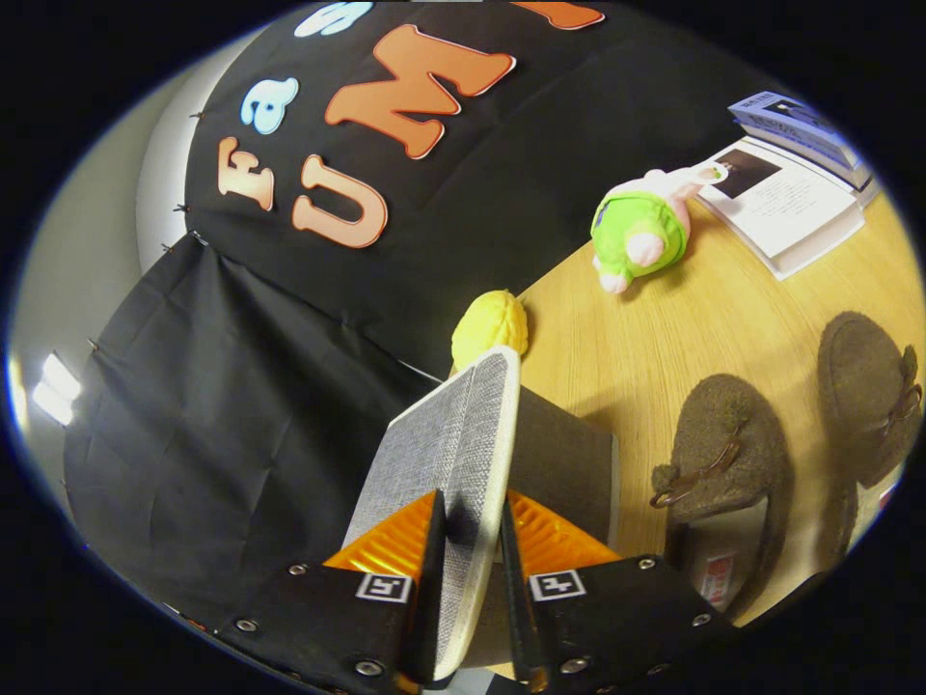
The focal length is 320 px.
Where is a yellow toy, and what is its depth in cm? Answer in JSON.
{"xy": [490, 327], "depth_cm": 51.0}
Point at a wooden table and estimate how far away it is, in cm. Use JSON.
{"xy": [617, 338], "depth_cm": 36.3}
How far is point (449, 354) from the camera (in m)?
1.113
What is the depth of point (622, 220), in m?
0.283
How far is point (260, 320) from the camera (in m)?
0.953
